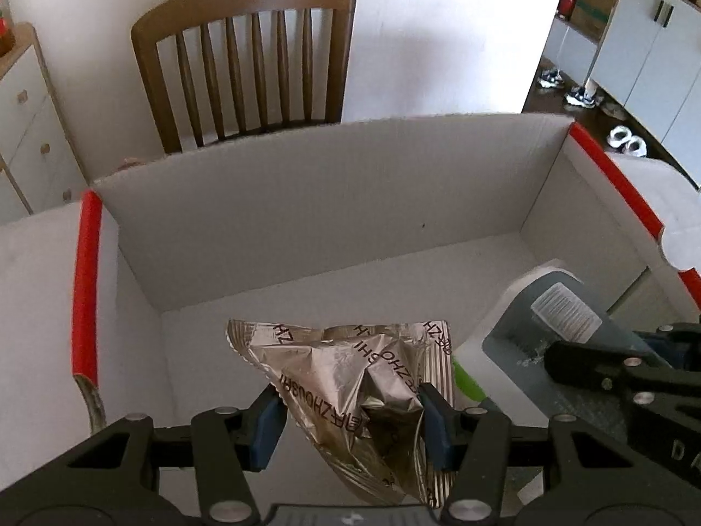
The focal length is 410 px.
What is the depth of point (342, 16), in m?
0.710
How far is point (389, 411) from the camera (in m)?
0.132
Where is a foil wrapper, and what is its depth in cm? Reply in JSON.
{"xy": [347, 383], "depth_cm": 13.6}
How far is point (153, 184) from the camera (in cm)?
16.4
